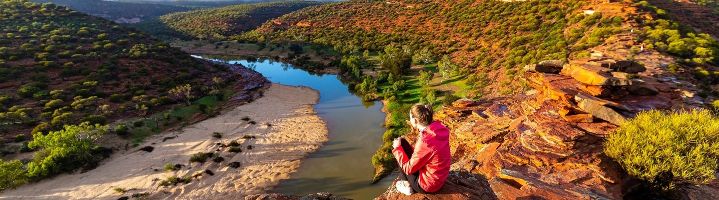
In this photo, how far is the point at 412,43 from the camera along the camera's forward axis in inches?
2436

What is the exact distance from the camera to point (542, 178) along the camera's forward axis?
8922 mm

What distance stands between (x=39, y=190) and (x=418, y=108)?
29.4 m

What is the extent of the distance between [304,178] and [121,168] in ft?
51.7

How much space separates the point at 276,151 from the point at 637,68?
89.7 ft

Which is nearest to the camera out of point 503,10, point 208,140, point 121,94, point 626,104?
point 626,104

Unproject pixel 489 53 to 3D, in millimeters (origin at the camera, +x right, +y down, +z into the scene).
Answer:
(22449, -8002, 44719)

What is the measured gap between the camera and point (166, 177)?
69.7 feet

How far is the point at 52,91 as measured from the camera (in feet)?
106

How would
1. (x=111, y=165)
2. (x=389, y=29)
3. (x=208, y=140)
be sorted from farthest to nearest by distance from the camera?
(x=389, y=29), (x=208, y=140), (x=111, y=165)

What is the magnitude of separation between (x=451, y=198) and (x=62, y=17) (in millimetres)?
88296

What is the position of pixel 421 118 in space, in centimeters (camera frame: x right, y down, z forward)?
(116, 34, 481)

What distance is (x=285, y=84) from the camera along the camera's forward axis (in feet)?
172

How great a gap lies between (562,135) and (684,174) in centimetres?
308

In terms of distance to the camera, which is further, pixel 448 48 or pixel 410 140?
pixel 448 48

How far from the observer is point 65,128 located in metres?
25.4

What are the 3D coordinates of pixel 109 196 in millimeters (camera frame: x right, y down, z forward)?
(-18493, 7099, 19062)

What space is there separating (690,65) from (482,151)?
85.9 feet

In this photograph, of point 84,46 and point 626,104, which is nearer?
point 626,104

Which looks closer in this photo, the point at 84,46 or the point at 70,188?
the point at 70,188

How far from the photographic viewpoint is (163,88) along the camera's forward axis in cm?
4038

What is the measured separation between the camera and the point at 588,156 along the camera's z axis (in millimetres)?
9367

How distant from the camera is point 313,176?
889 inches
